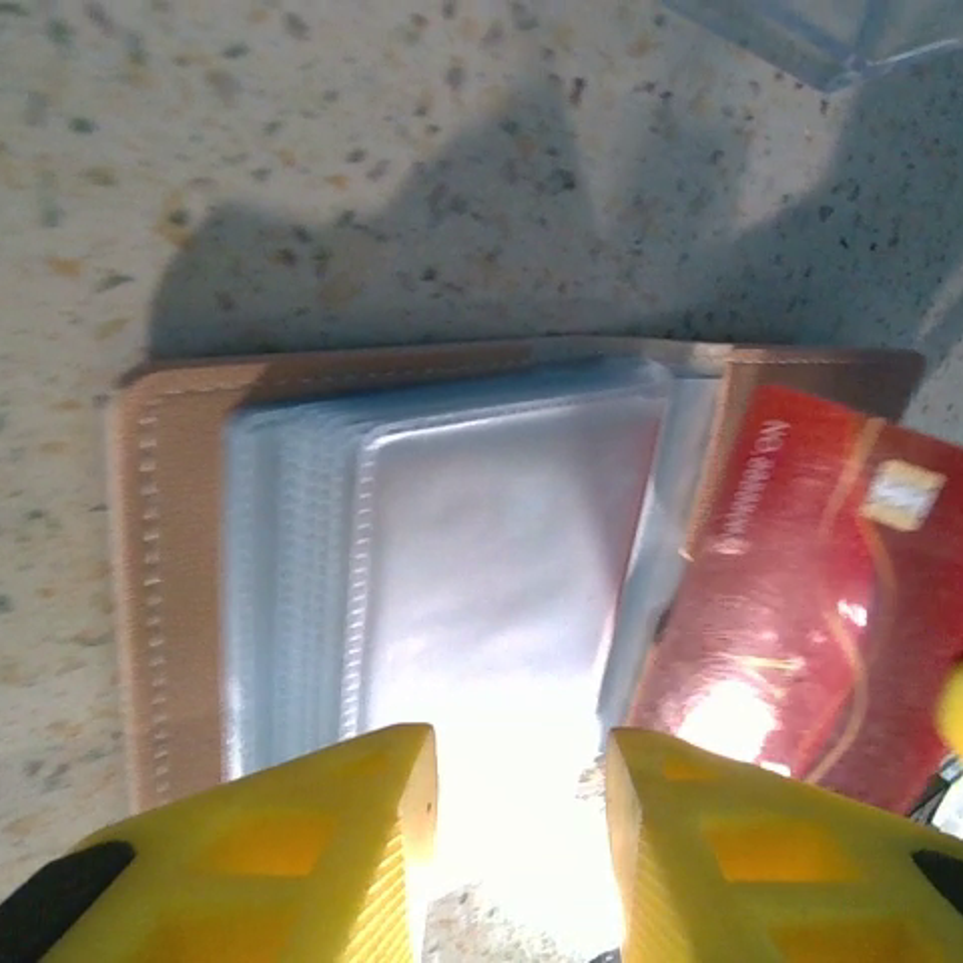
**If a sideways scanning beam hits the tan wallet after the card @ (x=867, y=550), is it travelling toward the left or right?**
left

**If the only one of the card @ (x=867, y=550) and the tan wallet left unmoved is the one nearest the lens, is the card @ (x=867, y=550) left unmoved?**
no

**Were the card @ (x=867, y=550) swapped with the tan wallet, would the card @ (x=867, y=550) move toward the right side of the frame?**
no

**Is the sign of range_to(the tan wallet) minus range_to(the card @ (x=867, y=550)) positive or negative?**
negative

